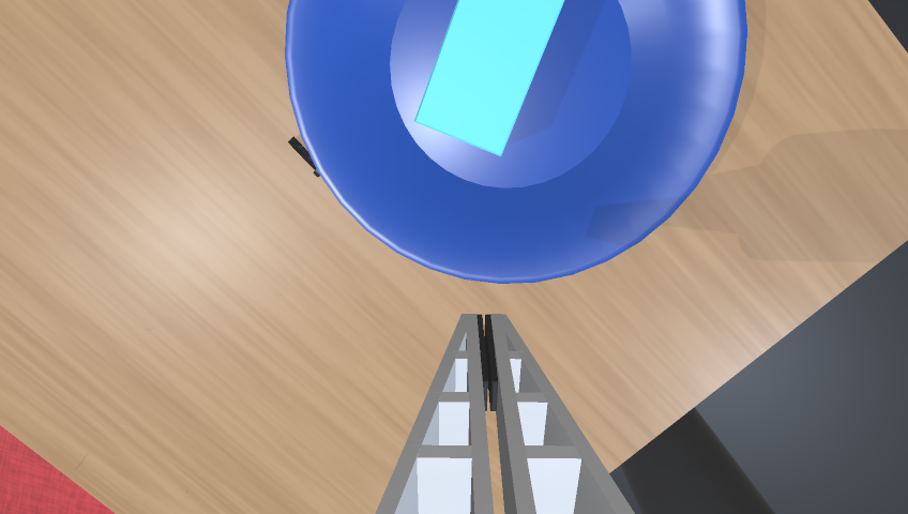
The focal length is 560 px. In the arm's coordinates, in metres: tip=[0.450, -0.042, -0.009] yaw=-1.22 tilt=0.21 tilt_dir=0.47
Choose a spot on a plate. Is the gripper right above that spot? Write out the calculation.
Plate: pixel (568, 149)
Where the gripper would land: (478, 264)
Offset right in the picture ≈ 0.037 m
Offset up in the picture ≈ 0.047 m
Picture right, in the arm's axes = (cos(yaw), sin(yaw)) = (cos(-1.22), sin(-1.22)) = (0.344, -0.939)
Picture up, in the arm's axes = (-sin(yaw), cos(yaw)) = (0.939, 0.344)
Move = offset right × picture right + offset up × picture up = 0.037 × (0.344, -0.939) + 0.047 × (0.939, 0.344) = (0.057, -0.019) m
Target = tip + move = (0.450, -0.042) + (0.057, -0.019) = (0.507, -0.061) m
Distance to move = √(0.057² + (-0.019)²) = 0.060 m
Lined up (within 0.02 m)? 0.060 ≥ 0.02, so no
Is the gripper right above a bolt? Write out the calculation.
Bolt: pixel (303, 153)
Where the gripper would land: (478, 264)
Offset right in the picture ≈ -0.075 m
Offset up in the picture ≈ 0.045 m
Picture right, in the arm's axes = (cos(yaw), sin(yaw)) = (cos(-1.22), sin(-1.22)) = (0.344, -0.939)
Picture up, in the arm's axes = (-sin(yaw), cos(yaw)) = (0.939, 0.344)
Move = offset right × picture right + offset up × picture up = -0.075 × (0.344, -0.939) + 0.045 × (0.939, 0.344) = (0.016, 0.086) m
Target = tip + move = (0.450, -0.042) + (0.016, 0.086) = (0.466, 0.044) m
Distance to move = √(0.016² + 0.086²) = 0.087 m
Lined up (within 0.02 m)? 0.087 ≥ 0.02, so no
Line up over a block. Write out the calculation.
Block: pixel (486, 69)
Where the gripper would land: (478, 264)
Offset right in the picture ≈ 0.002 m
Offset up in the picture ≈ 0.077 m
Picture right, in the arm's axes = (cos(yaw), sin(yaw)) = (cos(-1.22), sin(-1.22)) = (0.344, -0.939)
Picture up, in the arm's axes = (-sin(yaw), cos(yaw)) = (0.939, 0.344)
Move = offset right × picture right + offset up × picture up = 0.002 × (0.344, -0.939) + 0.077 × (0.939, 0.344) = (0.073, 0.025) m
Target = tip + move = (0.450, -0.042) + (0.073, 0.025) = (0.523, -0.017) m
Distance to move = √(0.073² + 0.025²) = 0.077 m
Already lined up (within 0.02 m)? 0.077 ≥ 0.02, so no
